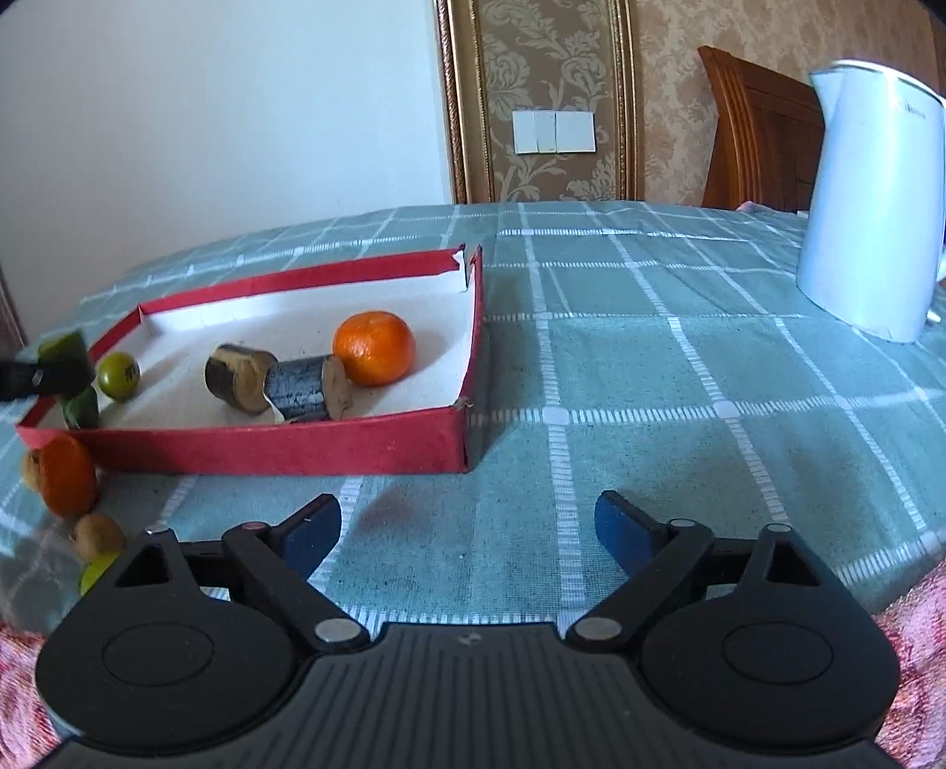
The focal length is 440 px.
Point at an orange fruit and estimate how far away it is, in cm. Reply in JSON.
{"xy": [376, 345], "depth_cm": 22.1}
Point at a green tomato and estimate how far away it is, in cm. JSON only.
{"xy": [119, 375], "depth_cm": 23.7}
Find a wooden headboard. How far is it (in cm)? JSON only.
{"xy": [770, 132], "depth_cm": 74.4}
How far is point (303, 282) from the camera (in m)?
0.321
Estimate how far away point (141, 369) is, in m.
0.285
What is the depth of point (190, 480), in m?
0.187
